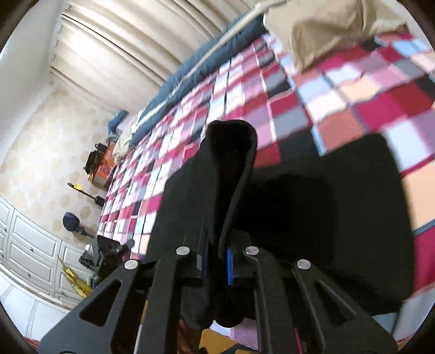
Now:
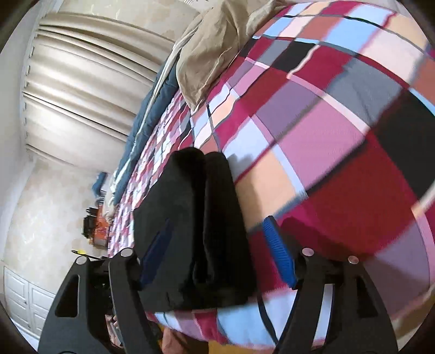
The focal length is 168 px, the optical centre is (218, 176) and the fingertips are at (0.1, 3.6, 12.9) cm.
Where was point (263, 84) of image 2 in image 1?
[412, 92]
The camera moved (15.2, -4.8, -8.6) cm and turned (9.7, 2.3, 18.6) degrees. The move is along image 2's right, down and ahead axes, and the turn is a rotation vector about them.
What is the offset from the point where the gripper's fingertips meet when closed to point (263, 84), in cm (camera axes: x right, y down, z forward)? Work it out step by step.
Match in image 1: (412, 92)
Lens distortion: too large to triangulate
Depth: about 20.4 cm
Right of the camera: about 6.4 cm
Down from the camera: about -12.9 cm
Offset = (right, down, depth) - fingertips = (6.4, -12.9, 20.4) - (0.1, 3.6, 12.9) = (6.3, -16.5, 7.5) cm
If I closed now, would that point be between the fingertips? no
